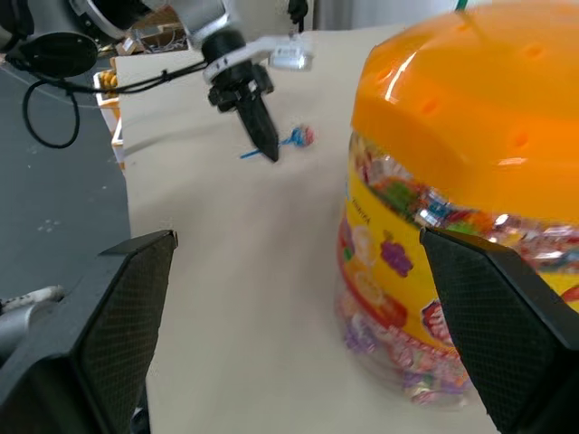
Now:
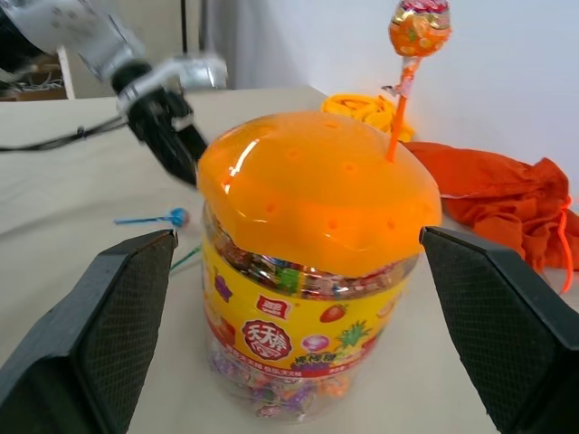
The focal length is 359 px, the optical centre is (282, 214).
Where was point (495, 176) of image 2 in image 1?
out of view
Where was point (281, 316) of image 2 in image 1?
hidden
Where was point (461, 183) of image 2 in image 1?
out of view
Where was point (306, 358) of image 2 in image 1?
hidden
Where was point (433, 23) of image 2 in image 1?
out of view
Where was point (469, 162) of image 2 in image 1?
out of view
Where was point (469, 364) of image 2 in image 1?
on the gripper
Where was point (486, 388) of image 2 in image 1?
on the gripper
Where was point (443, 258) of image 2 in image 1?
on the gripper
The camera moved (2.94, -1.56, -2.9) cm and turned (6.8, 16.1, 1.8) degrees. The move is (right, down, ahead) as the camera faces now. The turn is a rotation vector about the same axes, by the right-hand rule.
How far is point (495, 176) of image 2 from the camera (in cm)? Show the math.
Match in image 1: out of view, so can't triangulate
Depth ≈ 51.1 cm
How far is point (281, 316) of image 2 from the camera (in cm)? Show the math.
Match in image 1: hidden, so can't triangulate
Depth ≈ 20.2 cm
